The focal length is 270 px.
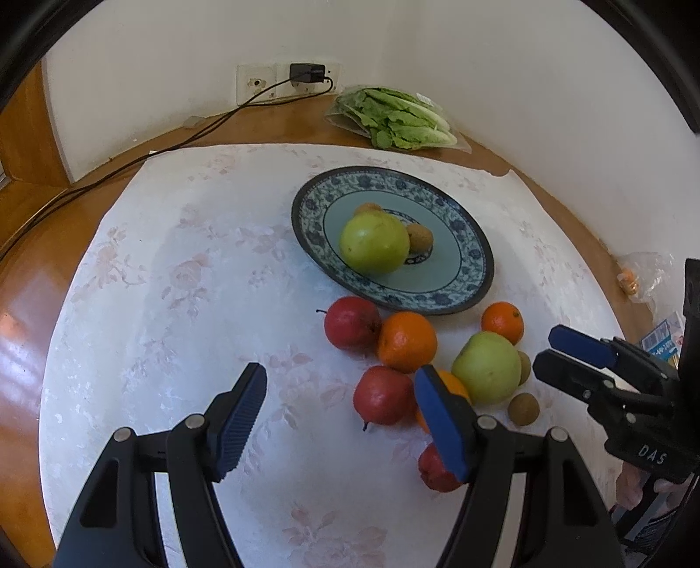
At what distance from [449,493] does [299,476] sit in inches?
3.43

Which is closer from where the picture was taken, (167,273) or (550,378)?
(550,378)

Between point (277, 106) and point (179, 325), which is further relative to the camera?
point (277, 106)

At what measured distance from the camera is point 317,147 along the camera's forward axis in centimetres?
31.7

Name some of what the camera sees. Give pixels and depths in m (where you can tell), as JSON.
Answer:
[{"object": "crumpled plastic bag", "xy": [648, 271]}, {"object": "blue patterned plate", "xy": [464, 245], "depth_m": 0.227}, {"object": "green apple", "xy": [374, 243], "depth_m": 0.160}]

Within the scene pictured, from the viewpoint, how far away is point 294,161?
0.281m

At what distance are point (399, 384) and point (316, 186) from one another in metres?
0.179

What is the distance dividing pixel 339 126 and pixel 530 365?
0.370 metres

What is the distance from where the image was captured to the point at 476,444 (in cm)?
6.6

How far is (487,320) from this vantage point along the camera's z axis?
0.171m

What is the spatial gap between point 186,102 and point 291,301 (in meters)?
0.426

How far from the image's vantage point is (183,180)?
0.765ft

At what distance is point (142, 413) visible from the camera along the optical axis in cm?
11.2

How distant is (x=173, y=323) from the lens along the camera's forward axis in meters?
0.147

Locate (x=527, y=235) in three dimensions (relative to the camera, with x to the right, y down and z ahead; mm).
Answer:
(244, -82, 282)

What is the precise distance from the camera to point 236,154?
0.277 m

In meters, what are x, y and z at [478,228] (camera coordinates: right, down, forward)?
(0.134, -0.068, 0.230)

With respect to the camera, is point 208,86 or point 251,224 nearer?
point 251,224
